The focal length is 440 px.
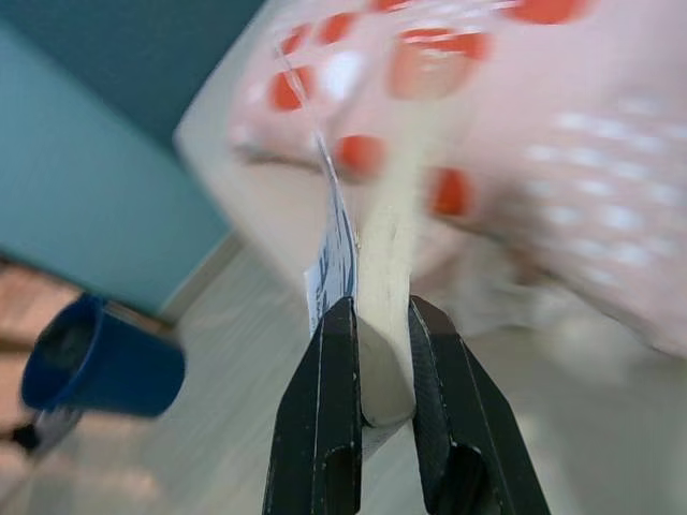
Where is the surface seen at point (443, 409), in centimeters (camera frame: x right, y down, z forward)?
(1.7, 2.5, 7.0)

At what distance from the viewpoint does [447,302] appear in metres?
0.369

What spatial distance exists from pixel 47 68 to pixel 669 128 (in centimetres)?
106.0

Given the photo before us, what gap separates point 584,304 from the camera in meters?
0.312

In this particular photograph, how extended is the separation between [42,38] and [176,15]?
0.244 metres

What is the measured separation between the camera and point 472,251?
1.207 feet

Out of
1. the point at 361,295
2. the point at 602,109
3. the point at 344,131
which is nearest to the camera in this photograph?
the point at 361,295

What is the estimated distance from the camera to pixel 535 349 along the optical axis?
32.0cm

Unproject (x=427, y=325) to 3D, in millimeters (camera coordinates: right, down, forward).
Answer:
(17, 14, 86)

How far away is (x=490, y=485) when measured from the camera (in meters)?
0.061

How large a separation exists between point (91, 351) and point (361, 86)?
880 millimetres

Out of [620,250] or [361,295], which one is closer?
[361,295]

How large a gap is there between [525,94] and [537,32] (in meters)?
0.044

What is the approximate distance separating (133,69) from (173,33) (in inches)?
4.26

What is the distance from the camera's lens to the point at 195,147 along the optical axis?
80.5 cm

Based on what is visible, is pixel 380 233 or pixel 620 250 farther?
pixel 620 250

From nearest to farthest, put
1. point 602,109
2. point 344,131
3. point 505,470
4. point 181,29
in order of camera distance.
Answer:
point 505,470 < point 602,109 < point 344,131 < point 181,29

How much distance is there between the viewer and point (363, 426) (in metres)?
0.082

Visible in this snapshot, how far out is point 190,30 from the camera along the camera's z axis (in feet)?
2.965

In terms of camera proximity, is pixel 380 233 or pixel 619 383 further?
pixel 619 383

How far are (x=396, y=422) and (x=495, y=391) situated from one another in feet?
0.064

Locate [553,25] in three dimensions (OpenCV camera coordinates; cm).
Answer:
(13.9, -14.9, 28.1)

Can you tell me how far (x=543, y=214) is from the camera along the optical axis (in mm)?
287
